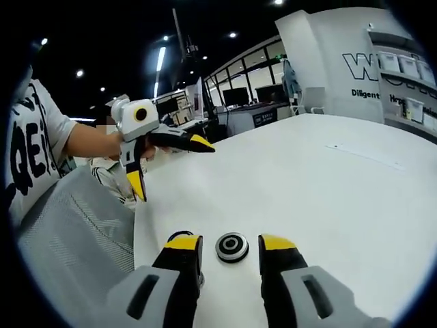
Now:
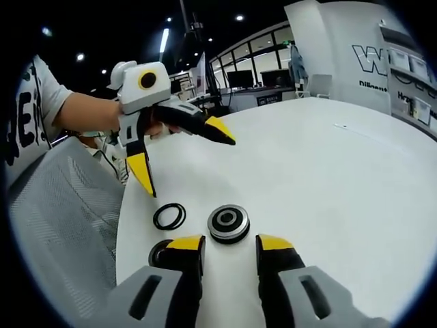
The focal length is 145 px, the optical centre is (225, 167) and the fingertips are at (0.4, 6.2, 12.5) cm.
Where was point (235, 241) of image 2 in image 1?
[237, 260]
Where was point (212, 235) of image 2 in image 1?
[219, 256]
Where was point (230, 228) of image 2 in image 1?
[233, 251]
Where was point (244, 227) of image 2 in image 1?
[244, 249]
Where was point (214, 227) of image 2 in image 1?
[220, 250]
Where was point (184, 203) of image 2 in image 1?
[191, 229]
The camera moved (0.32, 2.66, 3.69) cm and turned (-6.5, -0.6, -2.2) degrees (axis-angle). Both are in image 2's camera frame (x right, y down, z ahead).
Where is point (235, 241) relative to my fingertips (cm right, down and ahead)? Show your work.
Match in image 1: (237, 260)
Lens distortion: too large to triangulate
Depth by eye ≈ 13.1 cm
Right of the camera ≈ 1.0 cm
Down from the camera ≈ 7.3 cm
From the fingertips = (right, down, depth) − fingertips = (1.0, 7.3, 13.1) − (0.4, 6.2, 12.5) = (0.6, 1.1, 0.6) cm
Between the fingers? maybe
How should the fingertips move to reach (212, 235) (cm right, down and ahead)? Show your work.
Match in image 1: (219, 256)
Lens distortion: too large to triangulate
Depth by eye ≈ 14.0 cm
Right of the camera ≈ -1.3 cm
Down from the camera ≈ 7.1 cm
From the fingertips = (right, down, depth) − fingertips = (-1.3, 7.1, 14.0) − (0.4, 6.2, 12.5) = (-1.7, 0.9, 1.5) cm
Between the fingers? maybe
